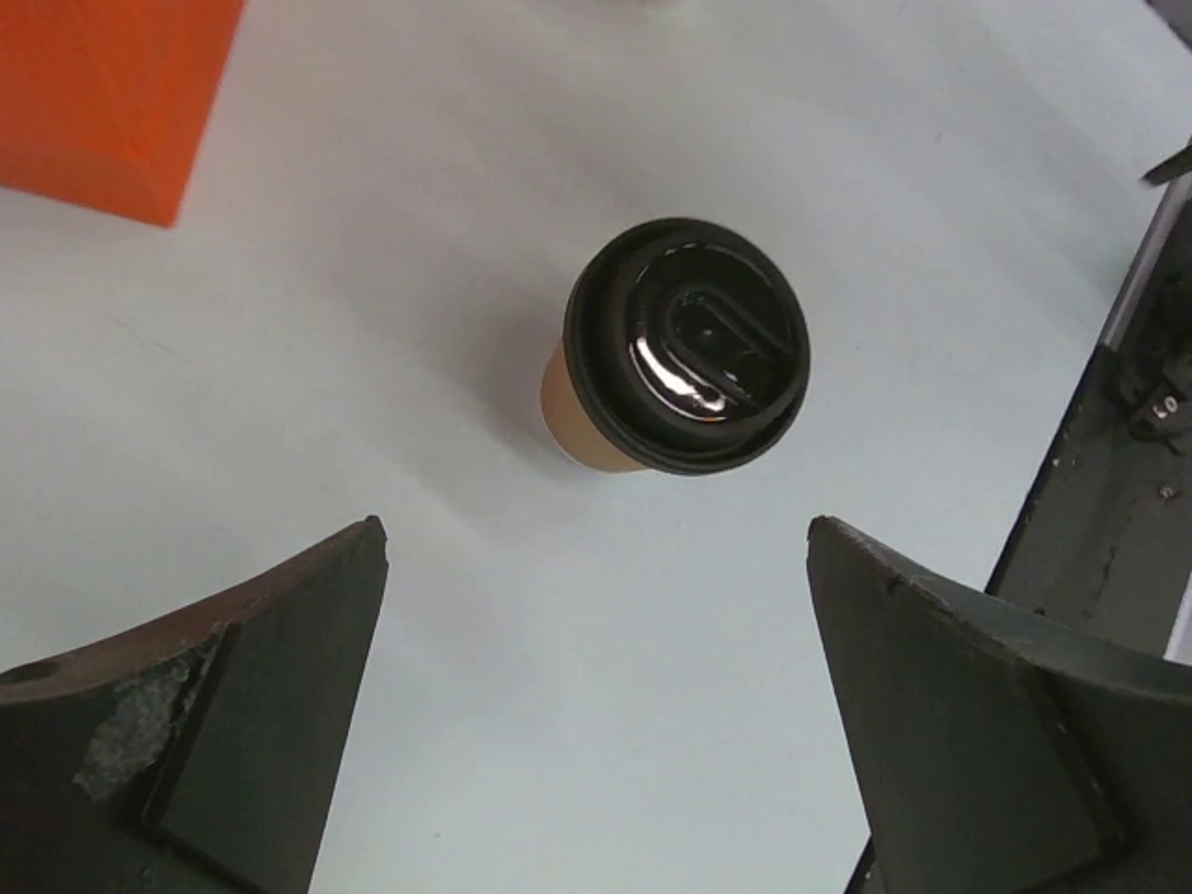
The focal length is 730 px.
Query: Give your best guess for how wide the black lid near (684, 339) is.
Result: roughly 3.4 in
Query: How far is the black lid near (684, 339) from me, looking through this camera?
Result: roughly 9.2 in
